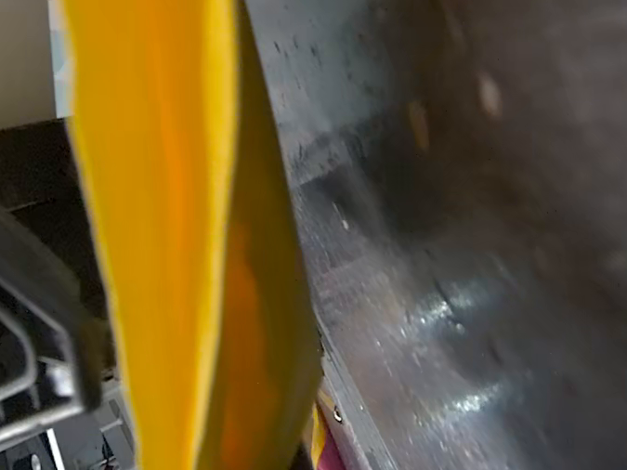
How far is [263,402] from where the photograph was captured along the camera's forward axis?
0.09 m

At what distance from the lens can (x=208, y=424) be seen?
83mm

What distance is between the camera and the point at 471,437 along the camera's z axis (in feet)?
0.35

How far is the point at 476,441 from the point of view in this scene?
10.4 cm

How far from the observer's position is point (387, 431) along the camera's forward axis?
8.10 inches

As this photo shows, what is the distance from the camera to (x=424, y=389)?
0.414 feet
